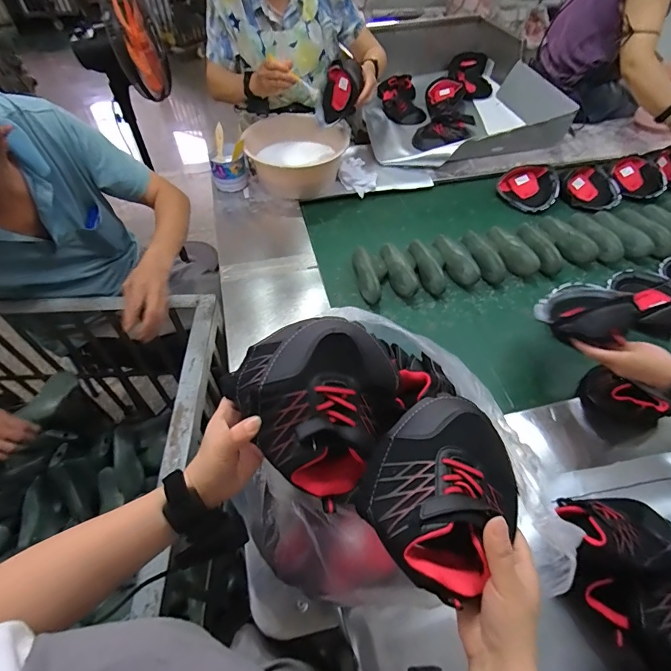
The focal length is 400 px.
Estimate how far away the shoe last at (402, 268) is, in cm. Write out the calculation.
Opposite edges: (387, 243), (411, 297)
Real size ≈ 15.1 cm
Size in the image = sqrt((411 - 387)^2 + (297 - 243)^2) = 59 px
Distance = focal length * real size / size in the image = 400 * 15.1 / 59 = 102.4 cm
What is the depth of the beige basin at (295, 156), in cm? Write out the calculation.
Opposite edges: (241, 137), (350, 137)
Real size ≈ 33.9 cm
Size in the image = 350 - 241 = 109 px
Distance = focal length * real size / size in the image = 400 * 33.9 / 109 = 124.4 cm
